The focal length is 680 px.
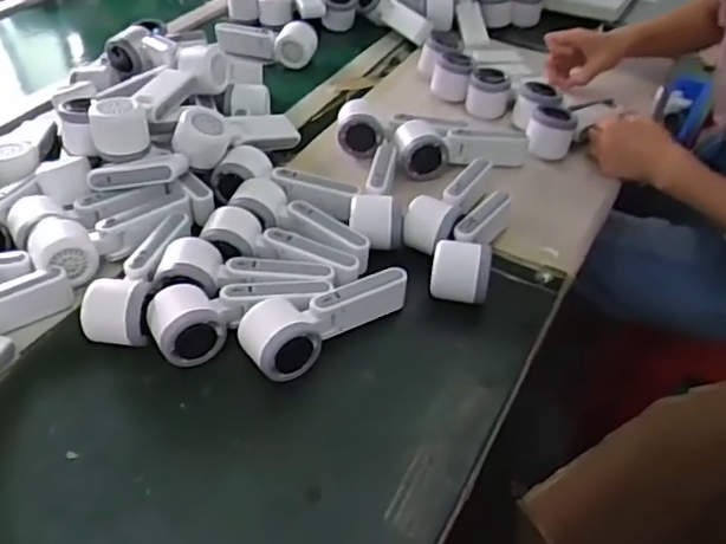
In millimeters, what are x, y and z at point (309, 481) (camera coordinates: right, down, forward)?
(-42, 163, 527)

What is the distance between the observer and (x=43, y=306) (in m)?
0.64

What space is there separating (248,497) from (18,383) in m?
0.23

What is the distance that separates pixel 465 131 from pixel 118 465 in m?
0.55

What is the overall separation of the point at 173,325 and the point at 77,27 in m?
1.07

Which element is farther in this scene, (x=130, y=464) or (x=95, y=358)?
(x=95, y=358)

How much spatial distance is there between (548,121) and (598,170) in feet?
0.28

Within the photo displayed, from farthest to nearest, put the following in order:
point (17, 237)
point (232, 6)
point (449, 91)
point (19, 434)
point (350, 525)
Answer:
point (232, 6)
point (449, 91)
point (17, 237)
point (19, 434)
point (350, 525)

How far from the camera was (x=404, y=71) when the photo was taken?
1.03m

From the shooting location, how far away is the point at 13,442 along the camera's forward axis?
54.7cm

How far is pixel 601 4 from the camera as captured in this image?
3.868 ft

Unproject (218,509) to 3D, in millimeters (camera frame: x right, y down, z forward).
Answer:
(-109, 179, 510)

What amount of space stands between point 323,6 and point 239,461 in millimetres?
812

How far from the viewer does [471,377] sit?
61.3 centimetres

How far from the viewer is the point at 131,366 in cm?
60.4

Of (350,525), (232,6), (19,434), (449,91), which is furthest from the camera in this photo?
(232,6)

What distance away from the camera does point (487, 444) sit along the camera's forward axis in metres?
0.57

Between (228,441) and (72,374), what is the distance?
0.16m

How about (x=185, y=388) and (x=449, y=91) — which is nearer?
(x=185, y=388)

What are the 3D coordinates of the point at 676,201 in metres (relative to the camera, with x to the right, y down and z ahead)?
(0.403, -0.090, 0.868)

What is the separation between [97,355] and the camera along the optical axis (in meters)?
0.61

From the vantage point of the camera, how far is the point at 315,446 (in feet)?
1.80

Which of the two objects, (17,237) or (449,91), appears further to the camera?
(449,91)
